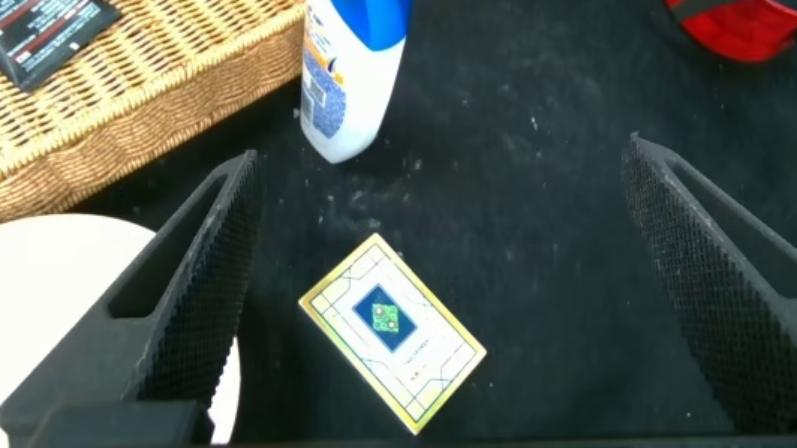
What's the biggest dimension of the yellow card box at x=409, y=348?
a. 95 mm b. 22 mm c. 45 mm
a.
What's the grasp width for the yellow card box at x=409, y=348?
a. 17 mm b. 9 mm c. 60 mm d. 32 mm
c.
